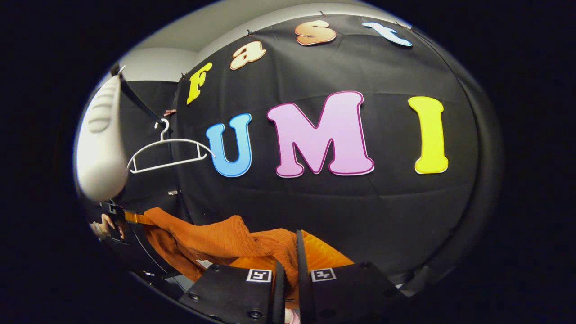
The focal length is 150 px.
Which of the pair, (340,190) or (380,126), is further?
(340,190)

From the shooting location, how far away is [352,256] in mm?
420

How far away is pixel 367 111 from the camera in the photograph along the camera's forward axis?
0.35m

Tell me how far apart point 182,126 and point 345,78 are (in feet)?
3.29

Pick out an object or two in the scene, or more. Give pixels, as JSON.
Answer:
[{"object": "garment", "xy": [211, 238]}, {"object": "rail", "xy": [139, 103]}]

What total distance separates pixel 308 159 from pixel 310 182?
88 mm

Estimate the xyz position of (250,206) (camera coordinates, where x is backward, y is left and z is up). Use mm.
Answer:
(-601, 171, -207)

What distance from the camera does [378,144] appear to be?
355 mm

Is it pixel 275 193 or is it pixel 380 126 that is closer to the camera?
pixel 380 126

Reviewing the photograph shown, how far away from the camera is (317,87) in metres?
0.41

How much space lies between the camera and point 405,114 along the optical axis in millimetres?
298

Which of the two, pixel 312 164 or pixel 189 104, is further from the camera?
pixel 189 104

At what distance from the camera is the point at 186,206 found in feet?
2.79

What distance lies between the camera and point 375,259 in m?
0.38

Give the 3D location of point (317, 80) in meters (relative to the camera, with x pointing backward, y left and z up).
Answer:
(-0.401, -0.099, 0.331)

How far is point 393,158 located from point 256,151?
1.593 feet

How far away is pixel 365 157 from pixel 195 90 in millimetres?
1037

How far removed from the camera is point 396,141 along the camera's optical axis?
329 mm
